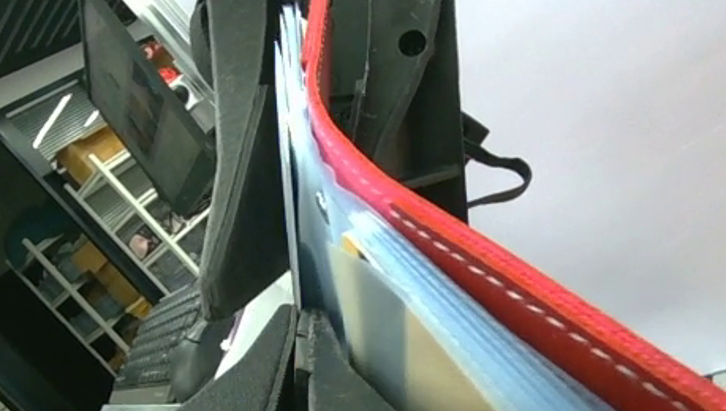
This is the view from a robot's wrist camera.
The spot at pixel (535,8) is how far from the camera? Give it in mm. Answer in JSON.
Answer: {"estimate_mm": 589}
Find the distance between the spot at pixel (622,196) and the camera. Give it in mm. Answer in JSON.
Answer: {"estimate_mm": 639}
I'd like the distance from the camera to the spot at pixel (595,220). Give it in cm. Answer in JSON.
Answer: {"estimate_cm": 66.3}
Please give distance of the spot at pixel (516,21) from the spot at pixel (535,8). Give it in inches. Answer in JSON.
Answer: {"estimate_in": 0.8}
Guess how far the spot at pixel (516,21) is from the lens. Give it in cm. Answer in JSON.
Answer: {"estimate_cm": 60.1}
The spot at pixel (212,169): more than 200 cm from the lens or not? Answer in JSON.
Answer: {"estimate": false}
